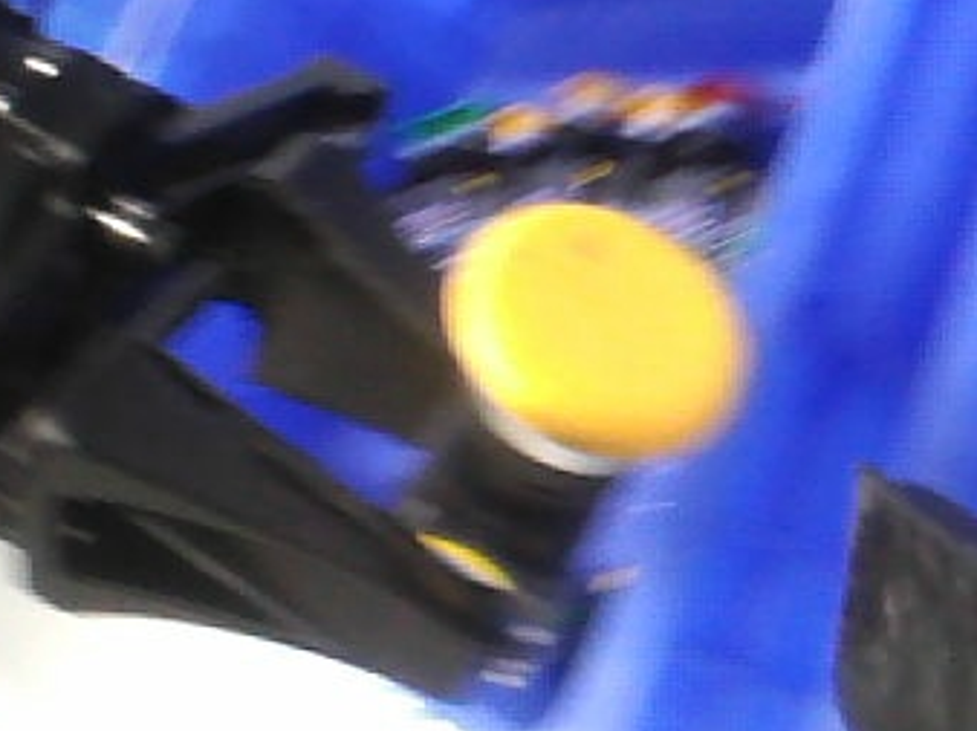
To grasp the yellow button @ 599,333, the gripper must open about 3.9 centimeters.
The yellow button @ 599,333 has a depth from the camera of 17.9 centimeters.
